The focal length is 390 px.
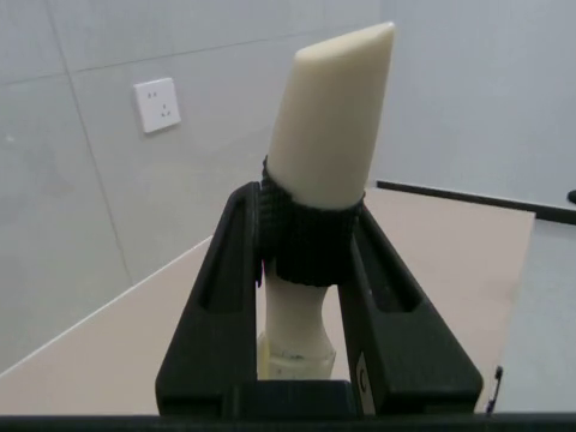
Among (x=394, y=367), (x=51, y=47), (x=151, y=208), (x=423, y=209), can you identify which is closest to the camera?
(x=394, y=367)

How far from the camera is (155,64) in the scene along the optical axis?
2.194ft

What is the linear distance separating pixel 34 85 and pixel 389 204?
798mm

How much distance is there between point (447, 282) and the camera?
72.6 centimetres

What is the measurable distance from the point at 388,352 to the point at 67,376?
612 mm

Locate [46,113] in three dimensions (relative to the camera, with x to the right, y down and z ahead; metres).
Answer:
(-0.345, -0.146, 0.537)

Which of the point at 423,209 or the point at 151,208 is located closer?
the point at 151,208

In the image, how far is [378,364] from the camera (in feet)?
0.230

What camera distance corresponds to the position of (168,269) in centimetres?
78.5

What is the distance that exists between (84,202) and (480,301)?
26.73 inches

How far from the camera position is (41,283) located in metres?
0.575

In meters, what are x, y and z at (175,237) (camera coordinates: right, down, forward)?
(-0.237, 0.044, 0.806)

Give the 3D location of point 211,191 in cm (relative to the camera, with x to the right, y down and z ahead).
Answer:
(-17.4, -5.5, 87.7)

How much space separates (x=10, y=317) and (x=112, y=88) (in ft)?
1.246

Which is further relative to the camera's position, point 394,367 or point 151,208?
point 151,208

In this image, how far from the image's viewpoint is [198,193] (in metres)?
0.843

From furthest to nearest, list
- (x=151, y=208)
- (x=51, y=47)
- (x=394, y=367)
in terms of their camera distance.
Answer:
(x=151, y=208)
(x=51, y=47)
(x=394, y=367)

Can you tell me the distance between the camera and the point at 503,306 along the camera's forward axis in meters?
0.661

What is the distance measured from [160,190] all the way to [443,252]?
58.3 cm

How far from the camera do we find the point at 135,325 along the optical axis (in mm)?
632

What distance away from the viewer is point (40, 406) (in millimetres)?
495

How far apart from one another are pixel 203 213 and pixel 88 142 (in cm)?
31.4
